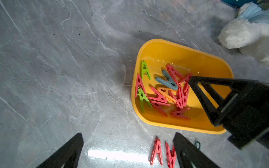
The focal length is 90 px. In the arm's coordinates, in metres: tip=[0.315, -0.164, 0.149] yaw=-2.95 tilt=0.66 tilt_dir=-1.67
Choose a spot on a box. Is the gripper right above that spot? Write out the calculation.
Box: at (174, 126)
Where the gripper would land: (117, 116)
Gap right in the picture ≈ 0.104 m
Gap up in the picture ≈ -0.012 m
Picture right, in the arm's axes = (cos(yaw), sin(yaw)) = (cos(-2.95), sin(-2.95)) = (-0.982, -0.190)
Picture up, in the arm's axes = (-sin(yaw), cos(yaw)) = (0.190, -0.982)
Move = gap right * picture right + gap up * picture up = 0.104 * (-0.982, -0.190) + (-0.012) * (0.190, -0.982) = (-0.104, -0.008) m
Goal = tip + move = (0.315, -0.164) + (-0.104, -0.008) = (0.211, -0.172) m
Distance to move = sqrt((-0.104)^2 + (-0.008)^2) = 0.104 m
Lined up (within 0.02 m)? 0.104 >= 0.02, so no
